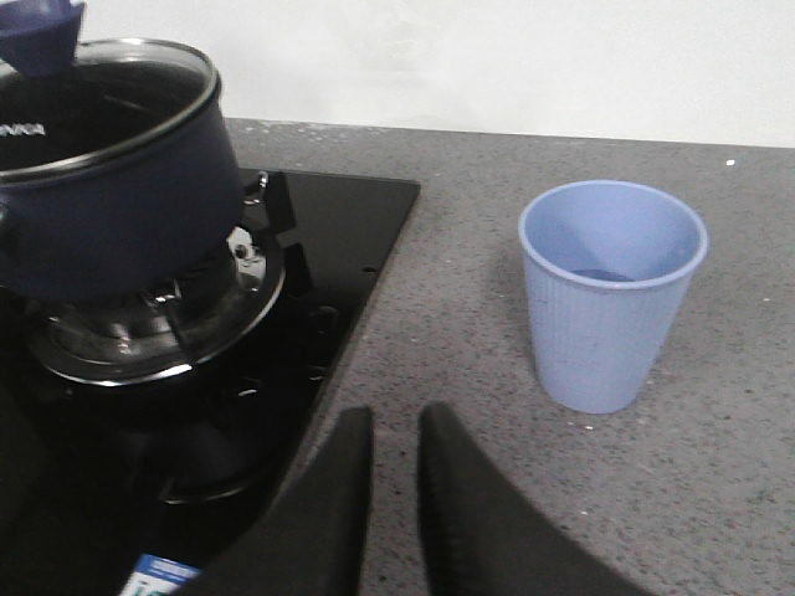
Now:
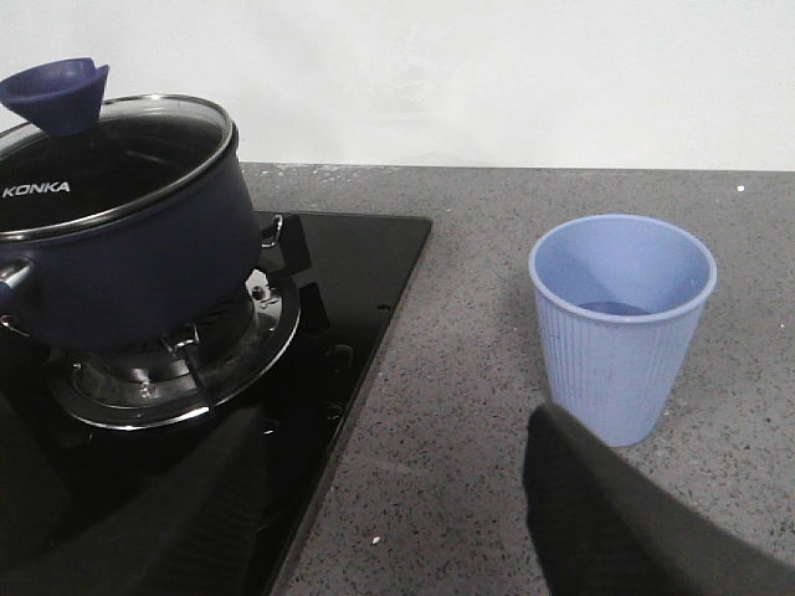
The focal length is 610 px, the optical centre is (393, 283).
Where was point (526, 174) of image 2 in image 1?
[516, 141]
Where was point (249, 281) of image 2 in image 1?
[231, 239]
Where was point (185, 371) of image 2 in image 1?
[166, 328]
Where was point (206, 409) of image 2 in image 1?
[188, 366]
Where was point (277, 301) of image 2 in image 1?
[261, 260]
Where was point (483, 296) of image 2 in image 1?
[470, 261]
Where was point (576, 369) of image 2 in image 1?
[564, 335]
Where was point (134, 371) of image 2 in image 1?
[113, 326]
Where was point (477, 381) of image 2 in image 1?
[462, 346]
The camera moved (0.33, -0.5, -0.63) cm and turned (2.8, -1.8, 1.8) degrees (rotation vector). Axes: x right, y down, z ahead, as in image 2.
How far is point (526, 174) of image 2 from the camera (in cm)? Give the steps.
Match in image 1: (516, 141)
Lens distortion: small
Without the rotation = (516, 141) rotated by (-2.8, 1.8, -1.8) degrees = (531, 167)
Parallax in y = 167 - 174 = -7 px, too small to triangulate
Depth by eye ≈ 57.2 cm
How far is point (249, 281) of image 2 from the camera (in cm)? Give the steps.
Match in image 1: (231, 239)
Lens distortion: small
Without the rotation = (231, 239) rotated by (-2.8, 1.8, -1.8) degrees = (251, 274)
Parallax in y = 274 - 281 = -7 px, too small to triangulate
Depth by eye ≈ 47.3 cm
